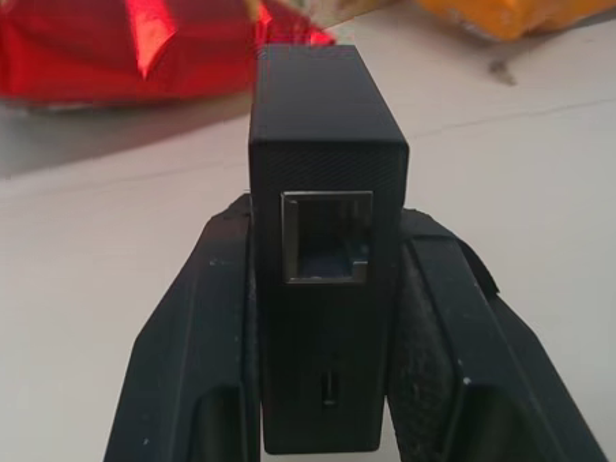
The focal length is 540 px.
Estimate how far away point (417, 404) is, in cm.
6.7
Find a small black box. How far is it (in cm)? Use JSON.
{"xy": [329, 151], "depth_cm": 6.6}
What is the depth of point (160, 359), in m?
0.06
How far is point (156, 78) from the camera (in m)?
0.23
